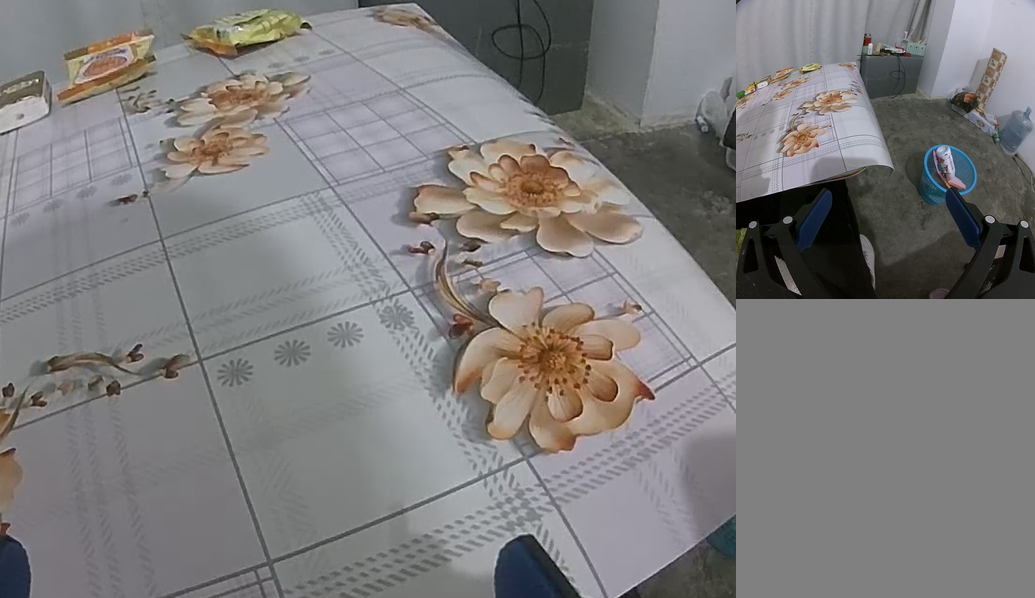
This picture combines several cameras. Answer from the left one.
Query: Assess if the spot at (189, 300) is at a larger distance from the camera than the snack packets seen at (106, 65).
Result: Nope
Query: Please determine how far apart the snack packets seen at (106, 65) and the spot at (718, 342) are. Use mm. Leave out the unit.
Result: 542
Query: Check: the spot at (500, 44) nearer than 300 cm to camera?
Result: Yep
